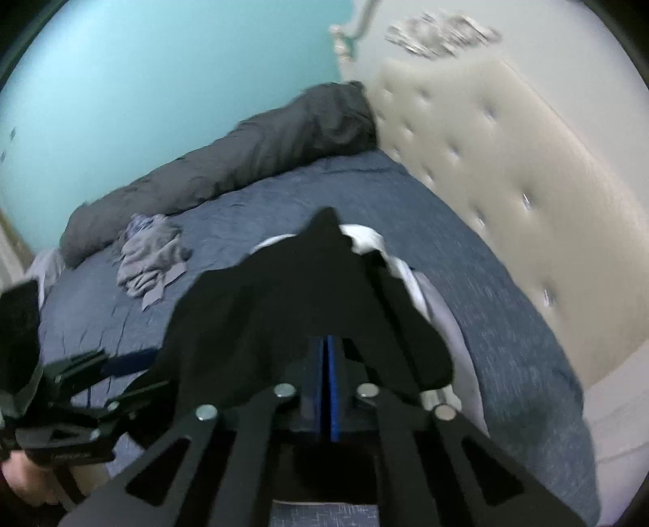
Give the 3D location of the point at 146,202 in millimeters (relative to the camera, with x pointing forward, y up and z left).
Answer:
(827, 323, 761)

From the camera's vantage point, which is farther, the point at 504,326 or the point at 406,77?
the point at 406,77

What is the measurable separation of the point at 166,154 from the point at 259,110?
515mm

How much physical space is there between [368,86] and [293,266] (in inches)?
30.21

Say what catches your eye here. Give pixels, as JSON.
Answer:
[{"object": "black garment", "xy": [284, 292]}]

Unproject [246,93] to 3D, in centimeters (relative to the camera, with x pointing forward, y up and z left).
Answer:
(84.8, 82.5, 35.3)

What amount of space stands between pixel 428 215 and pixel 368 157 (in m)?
0.382

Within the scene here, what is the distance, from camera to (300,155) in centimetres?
80.3

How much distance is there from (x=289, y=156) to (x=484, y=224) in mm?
681

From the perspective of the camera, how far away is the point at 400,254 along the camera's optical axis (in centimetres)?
43.7

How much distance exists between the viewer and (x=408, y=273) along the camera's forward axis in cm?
32.2

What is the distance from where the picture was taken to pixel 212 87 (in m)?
0.791

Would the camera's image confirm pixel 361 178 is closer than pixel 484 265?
No

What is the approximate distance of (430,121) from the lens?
41.1 cm

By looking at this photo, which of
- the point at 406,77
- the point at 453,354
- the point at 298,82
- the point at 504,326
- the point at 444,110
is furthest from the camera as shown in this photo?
the point at 298,82

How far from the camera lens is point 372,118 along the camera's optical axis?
0.700 meters

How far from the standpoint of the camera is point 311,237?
226 mm

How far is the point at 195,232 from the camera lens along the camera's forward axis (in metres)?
0.734
